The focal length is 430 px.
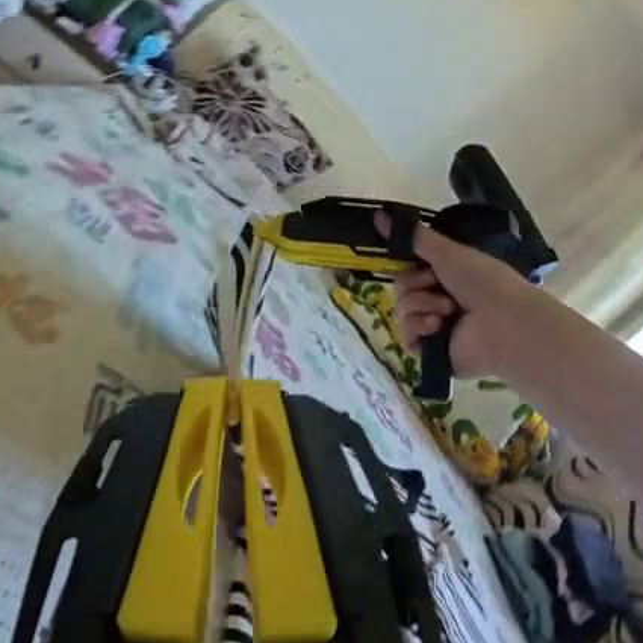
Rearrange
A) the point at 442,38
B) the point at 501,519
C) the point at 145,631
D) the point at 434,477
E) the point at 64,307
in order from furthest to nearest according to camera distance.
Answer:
the point at 442,38
the point at 501,519
the point at 434,477
the point at 64,307
the point at 145,631

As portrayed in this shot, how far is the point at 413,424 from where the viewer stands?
1.222 metres

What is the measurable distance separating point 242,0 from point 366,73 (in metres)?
0.700

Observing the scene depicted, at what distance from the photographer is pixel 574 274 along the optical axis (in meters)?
2.126

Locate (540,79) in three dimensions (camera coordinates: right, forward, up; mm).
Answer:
(1299, 2109, 1376)

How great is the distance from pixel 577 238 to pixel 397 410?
6.062ft

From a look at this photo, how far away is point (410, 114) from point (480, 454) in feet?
5.607

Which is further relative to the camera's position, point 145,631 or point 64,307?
point 64,307

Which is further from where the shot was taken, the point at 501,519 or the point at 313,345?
the point at 501,519

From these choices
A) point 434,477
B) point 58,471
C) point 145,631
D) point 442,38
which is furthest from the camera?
point 442,38

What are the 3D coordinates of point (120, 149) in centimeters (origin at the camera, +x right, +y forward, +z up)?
(-39.4, 77.3, 36.6)

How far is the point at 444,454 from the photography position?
1382 mm

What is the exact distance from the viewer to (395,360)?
1.530 m

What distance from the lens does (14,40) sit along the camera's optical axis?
1135 millimetres

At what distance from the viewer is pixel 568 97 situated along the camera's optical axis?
7.137 ft

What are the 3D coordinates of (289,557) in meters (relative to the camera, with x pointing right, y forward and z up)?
(-0.004, 0.068, -0.042)

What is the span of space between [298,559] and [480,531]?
3.953ft

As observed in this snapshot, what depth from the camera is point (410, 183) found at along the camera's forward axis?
7.634ft

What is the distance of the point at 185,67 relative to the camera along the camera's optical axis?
1661 millimetres

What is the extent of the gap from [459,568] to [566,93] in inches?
103.52

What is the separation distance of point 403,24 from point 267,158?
1.061 metres

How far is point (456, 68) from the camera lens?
204.8 cm

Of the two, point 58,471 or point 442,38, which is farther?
point 442,38
